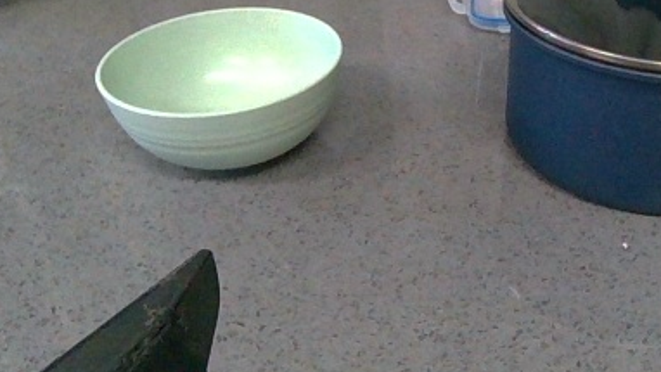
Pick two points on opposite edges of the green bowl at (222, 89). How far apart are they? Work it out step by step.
Real size ≈ 12.2 cm
Opposite edges: (99, 89), (334, 89)
Size in pixels = 334 - 99 = 235 px
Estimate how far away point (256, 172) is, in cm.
38.6
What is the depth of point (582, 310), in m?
0.298
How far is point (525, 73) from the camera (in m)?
0.366
